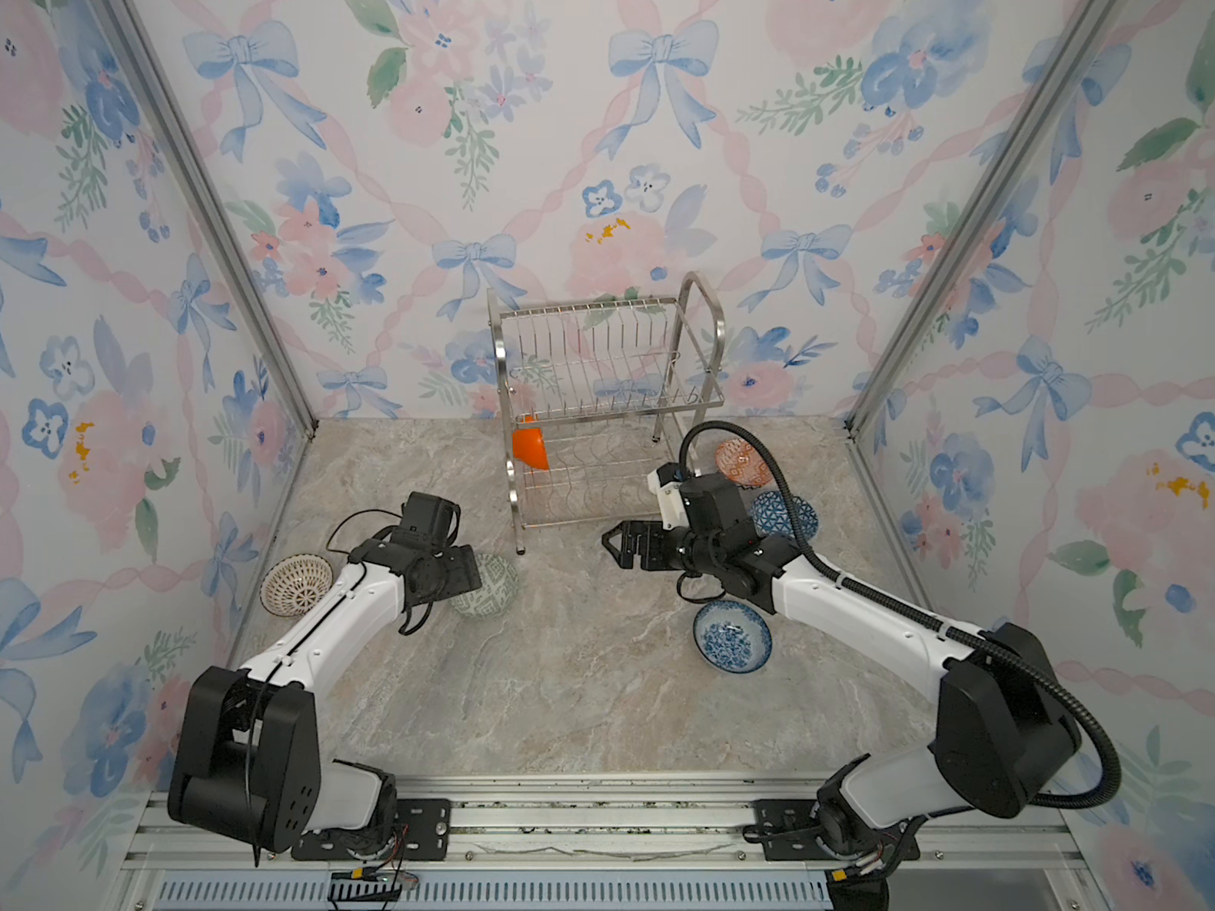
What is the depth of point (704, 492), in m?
0.663
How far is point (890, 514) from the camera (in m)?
1.137
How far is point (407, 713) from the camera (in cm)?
85.7
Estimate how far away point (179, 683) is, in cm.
84.3
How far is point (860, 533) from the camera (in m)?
1.052
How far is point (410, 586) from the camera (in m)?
0.618
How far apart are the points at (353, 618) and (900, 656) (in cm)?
48.7
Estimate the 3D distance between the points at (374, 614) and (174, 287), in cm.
62.6
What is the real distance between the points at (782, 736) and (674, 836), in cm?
21.2
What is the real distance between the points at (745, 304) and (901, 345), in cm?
30.6
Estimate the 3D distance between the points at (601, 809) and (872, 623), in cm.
47.4
